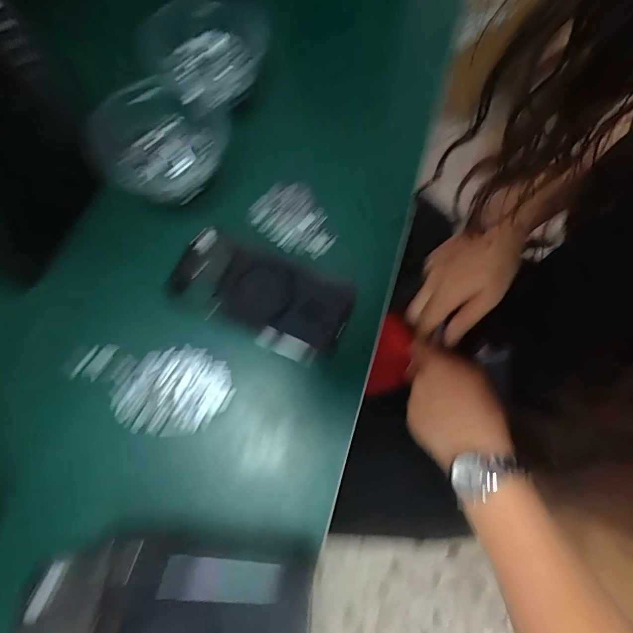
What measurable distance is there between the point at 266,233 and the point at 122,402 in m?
0.190

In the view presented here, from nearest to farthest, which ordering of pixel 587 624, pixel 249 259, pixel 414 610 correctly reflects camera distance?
pixel 587 624
pixel 249 259
pixel 414 610

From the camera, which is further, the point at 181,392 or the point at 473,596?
the point at 473,596

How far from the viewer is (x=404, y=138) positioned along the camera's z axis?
2.763 ft

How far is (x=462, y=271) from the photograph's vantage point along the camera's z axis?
0.338m

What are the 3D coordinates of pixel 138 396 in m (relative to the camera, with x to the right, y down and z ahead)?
(-0.145, 0.065, 0.299)

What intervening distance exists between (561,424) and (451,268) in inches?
8.38

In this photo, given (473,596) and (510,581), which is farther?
(473,596)

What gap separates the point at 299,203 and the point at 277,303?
0.106 metres

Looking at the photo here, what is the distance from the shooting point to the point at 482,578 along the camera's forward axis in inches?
37.65

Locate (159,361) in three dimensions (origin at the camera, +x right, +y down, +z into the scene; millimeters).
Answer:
(-133, 38, 314)

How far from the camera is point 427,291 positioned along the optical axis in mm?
367

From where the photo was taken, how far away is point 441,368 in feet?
1.061

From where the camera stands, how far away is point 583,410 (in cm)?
38.6

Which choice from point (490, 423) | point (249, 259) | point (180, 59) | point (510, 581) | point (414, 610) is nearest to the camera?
point (510, 581)

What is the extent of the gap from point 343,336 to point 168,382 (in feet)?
0.522

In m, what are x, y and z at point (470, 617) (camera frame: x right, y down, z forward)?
(0.386, 0.755, 0.926)

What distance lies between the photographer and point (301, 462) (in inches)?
16.92

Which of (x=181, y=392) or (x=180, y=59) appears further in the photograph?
(x=180, y=59)

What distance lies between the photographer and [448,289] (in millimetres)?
346

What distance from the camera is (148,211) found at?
35.0cm

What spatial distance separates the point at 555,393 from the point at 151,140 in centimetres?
48.9

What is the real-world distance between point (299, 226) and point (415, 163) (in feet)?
2.303
